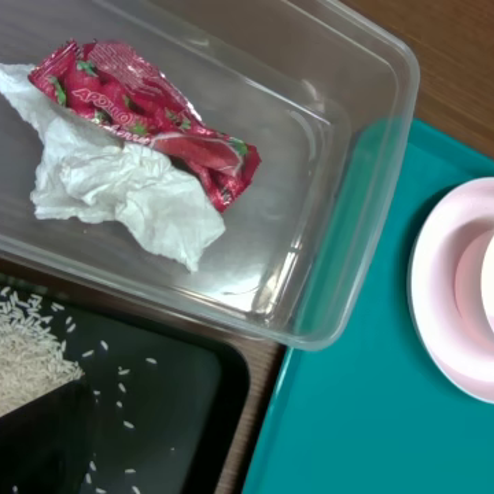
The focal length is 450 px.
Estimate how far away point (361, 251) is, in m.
0.237
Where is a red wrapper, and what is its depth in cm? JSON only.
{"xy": [93, 76], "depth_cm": 25.2}
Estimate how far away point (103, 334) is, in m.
0.278
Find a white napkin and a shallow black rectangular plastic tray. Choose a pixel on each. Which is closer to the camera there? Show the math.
White napkin: at (109, 180), depth: about 25.6 cm
Shallow black rectangular plastic tray: at (181, 400), depth: about 29.1 cm
Depths: 25.6 < 29.1
Closer to the camera: white napkin
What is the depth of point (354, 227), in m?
0.251
